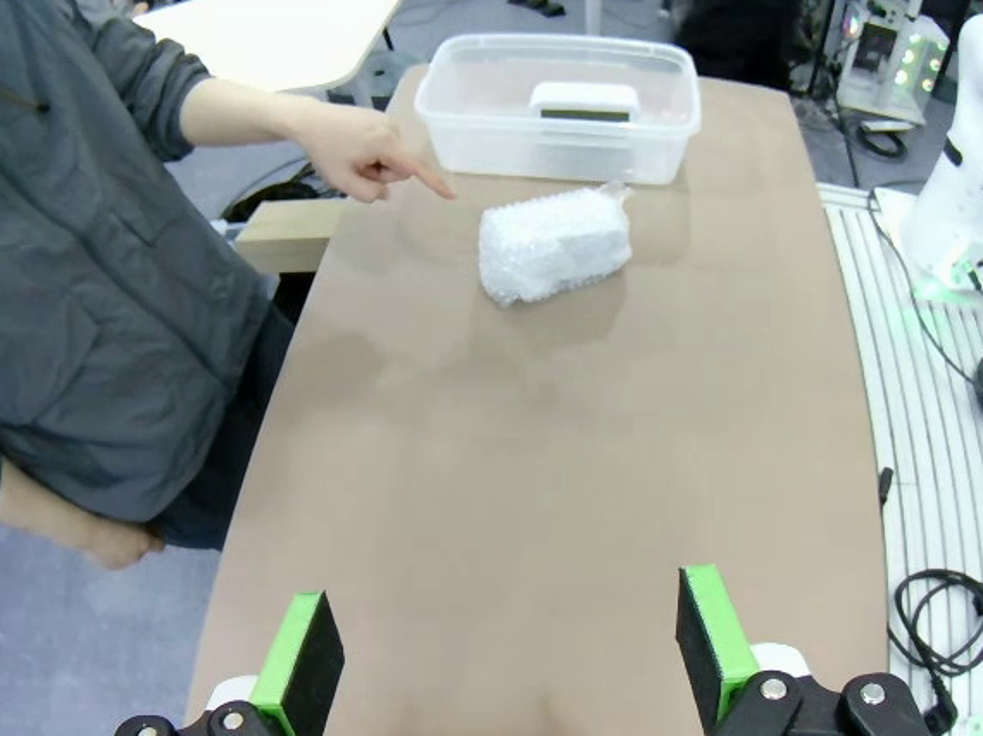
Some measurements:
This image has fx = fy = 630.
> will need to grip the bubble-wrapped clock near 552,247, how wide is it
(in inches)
3.8 inches
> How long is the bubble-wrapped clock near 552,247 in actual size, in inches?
6.0 inches
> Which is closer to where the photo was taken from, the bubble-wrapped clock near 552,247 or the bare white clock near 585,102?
the bubble-wrapped clock
